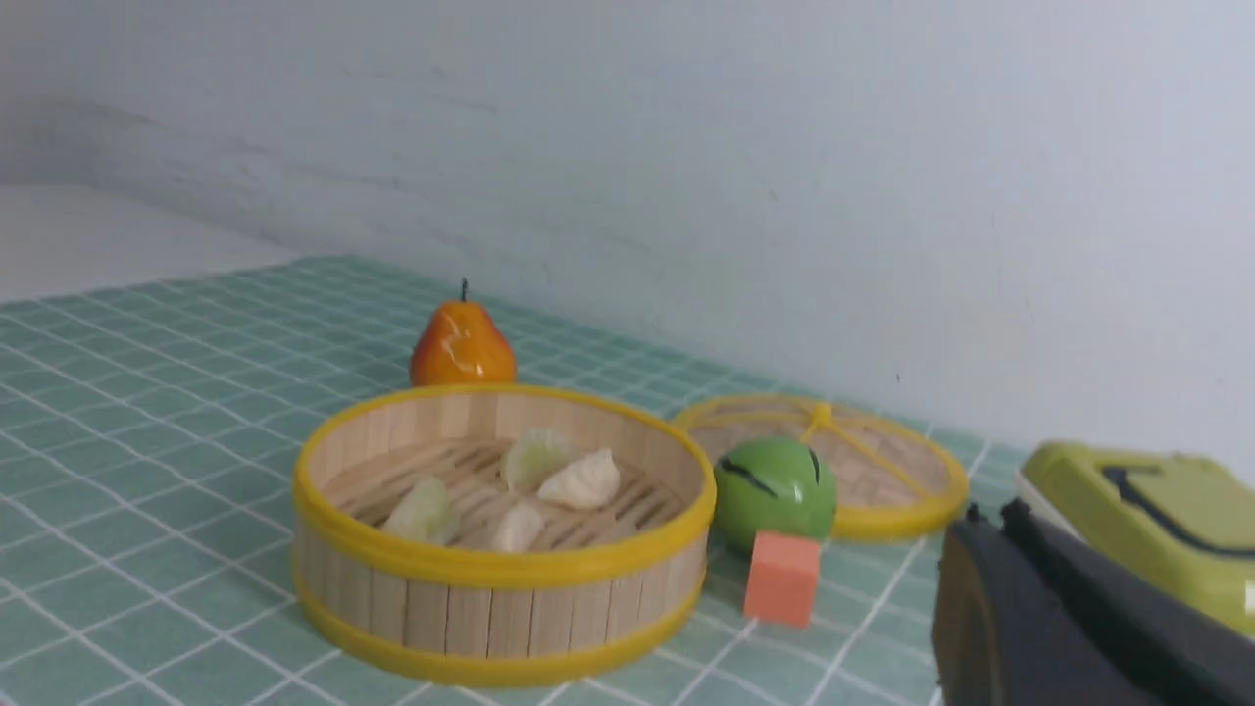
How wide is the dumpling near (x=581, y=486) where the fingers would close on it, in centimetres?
2.8 cm.
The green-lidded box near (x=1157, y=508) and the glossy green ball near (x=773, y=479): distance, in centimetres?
19.8 cm.
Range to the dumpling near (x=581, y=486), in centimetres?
51.8 cm.
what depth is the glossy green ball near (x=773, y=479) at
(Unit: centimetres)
51.8 cm.
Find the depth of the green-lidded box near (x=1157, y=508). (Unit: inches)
18.2 in.
